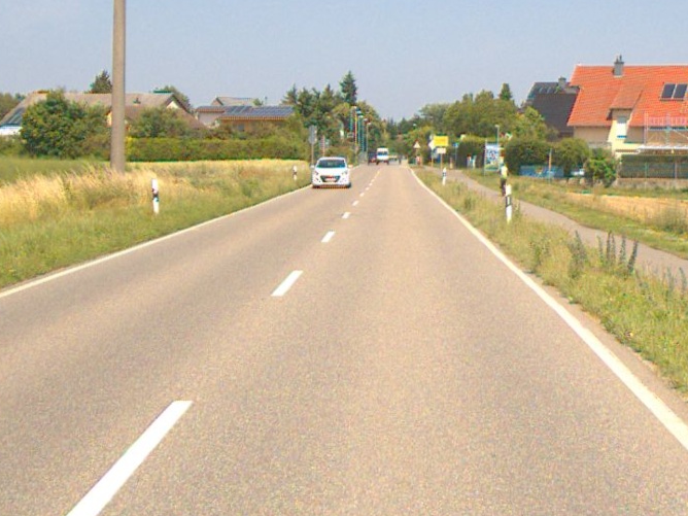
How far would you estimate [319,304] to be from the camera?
17.5 metres

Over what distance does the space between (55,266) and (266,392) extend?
12.5 m

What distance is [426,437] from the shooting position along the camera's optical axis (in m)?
9.31

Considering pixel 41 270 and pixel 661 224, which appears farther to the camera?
pixel 661 224

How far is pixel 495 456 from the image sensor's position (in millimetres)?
8767

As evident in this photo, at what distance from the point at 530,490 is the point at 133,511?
1.89 m

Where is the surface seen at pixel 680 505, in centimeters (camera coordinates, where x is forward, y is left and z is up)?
(760, -154, -108)

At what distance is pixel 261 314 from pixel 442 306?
7.07 ft

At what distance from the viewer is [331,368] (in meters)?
12.3

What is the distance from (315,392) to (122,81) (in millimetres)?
34795

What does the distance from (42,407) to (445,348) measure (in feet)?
13.9

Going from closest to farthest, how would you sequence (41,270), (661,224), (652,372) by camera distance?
(652,372) < (41,270) < (661,224)

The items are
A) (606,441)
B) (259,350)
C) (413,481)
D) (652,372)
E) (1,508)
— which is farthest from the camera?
(259,350)

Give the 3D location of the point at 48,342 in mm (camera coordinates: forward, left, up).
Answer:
(14000, 2426, -661)

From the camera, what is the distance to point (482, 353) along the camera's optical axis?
13.3 m

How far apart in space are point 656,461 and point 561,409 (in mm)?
1759

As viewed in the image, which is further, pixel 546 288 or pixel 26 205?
pixel 26 205

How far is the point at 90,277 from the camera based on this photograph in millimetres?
21579

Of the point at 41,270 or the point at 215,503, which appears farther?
the point at 41,270

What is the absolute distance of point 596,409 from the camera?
10.5 metres

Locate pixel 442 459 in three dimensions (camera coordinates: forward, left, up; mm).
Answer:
(8590, -507, -986)

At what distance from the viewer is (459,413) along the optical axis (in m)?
10.2

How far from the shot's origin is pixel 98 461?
8542mm
